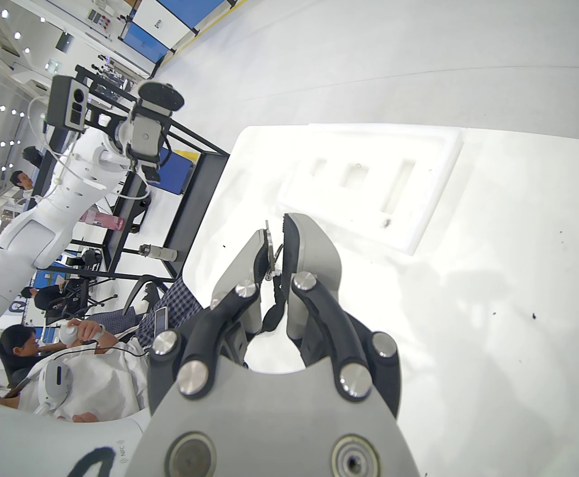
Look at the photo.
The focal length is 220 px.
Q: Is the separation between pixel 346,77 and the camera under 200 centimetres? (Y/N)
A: Y.
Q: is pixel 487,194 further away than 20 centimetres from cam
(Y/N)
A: Y.
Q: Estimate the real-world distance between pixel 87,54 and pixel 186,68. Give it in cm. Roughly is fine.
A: approx 263 centimetres
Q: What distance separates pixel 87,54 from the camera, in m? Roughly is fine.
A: I'd say 4.01 metres.
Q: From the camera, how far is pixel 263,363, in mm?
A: That's 475 millimetres.
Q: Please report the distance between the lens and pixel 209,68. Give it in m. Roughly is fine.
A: Looks like 2.85 metres.
